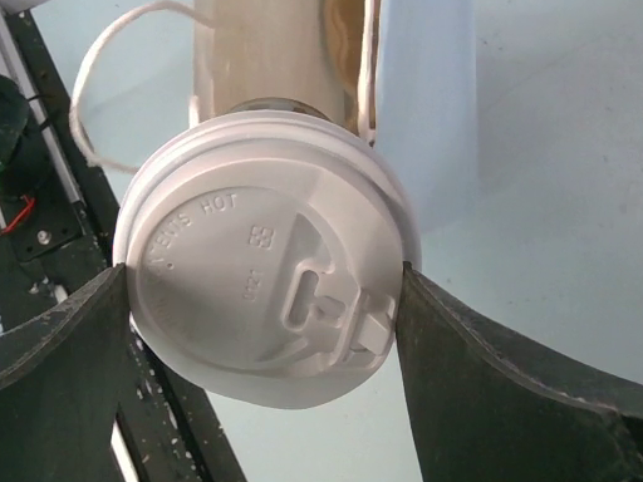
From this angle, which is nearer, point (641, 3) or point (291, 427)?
point (291, 427)

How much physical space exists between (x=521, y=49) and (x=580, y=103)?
0.297 feet

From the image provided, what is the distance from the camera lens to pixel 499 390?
8.6 cm

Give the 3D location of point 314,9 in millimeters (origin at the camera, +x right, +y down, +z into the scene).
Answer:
(-4, -116, 267)

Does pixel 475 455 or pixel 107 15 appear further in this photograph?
pixel 107 15

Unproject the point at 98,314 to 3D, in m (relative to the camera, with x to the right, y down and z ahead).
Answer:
(-0.047, 0.016, 0.111)

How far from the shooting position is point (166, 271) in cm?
14.1

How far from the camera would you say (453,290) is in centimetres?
52.5

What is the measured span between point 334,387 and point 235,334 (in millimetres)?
32

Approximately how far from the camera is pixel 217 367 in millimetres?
153

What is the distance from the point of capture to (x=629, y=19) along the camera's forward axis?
0.639 metres

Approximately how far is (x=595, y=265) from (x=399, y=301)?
0.453m

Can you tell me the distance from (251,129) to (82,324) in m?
0.063

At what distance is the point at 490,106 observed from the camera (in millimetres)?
599

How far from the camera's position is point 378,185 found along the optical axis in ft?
0.454

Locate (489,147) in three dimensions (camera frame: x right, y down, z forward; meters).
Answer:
(0.173, -0.098, 0.580)

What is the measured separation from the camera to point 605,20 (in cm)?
63.9

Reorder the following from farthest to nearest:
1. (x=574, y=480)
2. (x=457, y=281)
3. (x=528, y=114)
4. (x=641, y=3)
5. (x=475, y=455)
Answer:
(x=641, y=3) > (x=528, y=114) > (x=457, y=281) > (x=475, y=455) > (x=574, y=480)

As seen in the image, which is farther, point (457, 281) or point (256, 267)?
point (457, 281)

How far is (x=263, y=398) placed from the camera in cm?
15.7

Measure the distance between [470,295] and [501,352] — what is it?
0.443 metres

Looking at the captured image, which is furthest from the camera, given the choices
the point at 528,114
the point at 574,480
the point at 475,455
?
the point at 528,114

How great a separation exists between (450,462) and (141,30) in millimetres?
670
